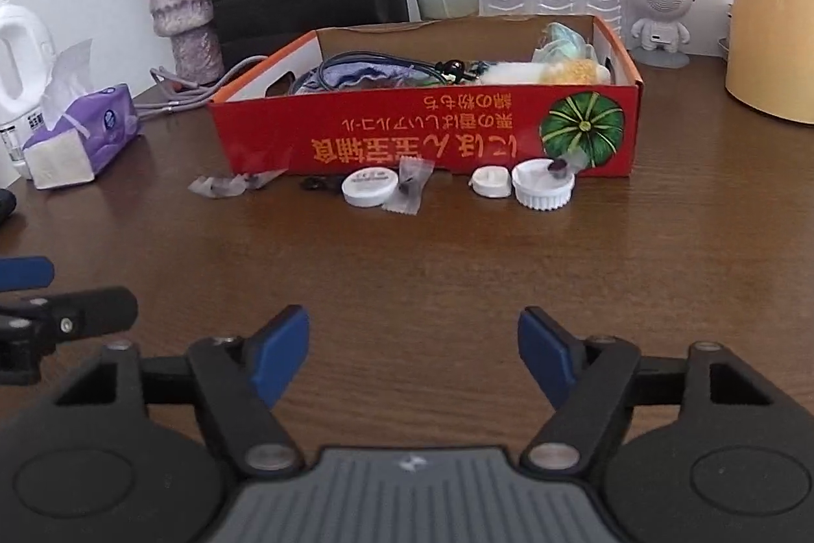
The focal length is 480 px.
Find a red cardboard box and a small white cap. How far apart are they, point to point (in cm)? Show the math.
Red cardboard box: pixel (433, 136), depth ≈ 34.0 cm
Small white cap: pixel (491, 183), depth ≈ 32.5 cm
Difference in the image plane ≈ 5.1 cm
Depth difference = 34.0 - 32.5 = 1.5 cm
Total distance = sqrt(difference in the image plane^2 + depth difference^2) = sqrt(5.1^2 + 1.5^2) = 5.3 cm
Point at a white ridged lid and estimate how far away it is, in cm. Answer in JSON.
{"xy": [543, 186], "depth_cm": 30.4}
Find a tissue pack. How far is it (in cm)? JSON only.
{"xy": [83, 139], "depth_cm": 42.7}
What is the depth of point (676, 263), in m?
0.246
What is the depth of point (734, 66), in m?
0.416
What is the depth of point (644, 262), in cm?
25.1
